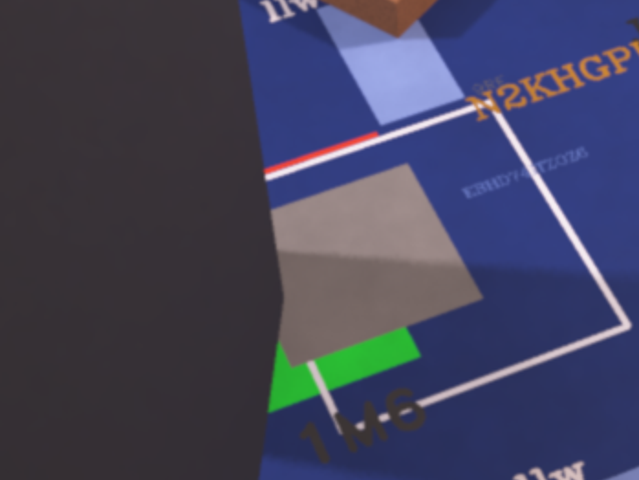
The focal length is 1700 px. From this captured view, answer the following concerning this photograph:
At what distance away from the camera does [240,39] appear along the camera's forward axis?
544 mm

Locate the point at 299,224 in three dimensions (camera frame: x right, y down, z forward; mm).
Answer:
(-9, -7, 779)

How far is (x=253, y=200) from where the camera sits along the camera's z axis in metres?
0.58

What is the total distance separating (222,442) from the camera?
0.53 m

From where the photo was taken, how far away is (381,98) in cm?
82.3

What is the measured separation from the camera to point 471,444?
2.295 feet

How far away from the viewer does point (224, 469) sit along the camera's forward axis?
1.766 feet

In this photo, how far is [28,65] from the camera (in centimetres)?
31.7

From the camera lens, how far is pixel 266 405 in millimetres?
624

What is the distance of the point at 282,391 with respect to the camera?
0.72 metres
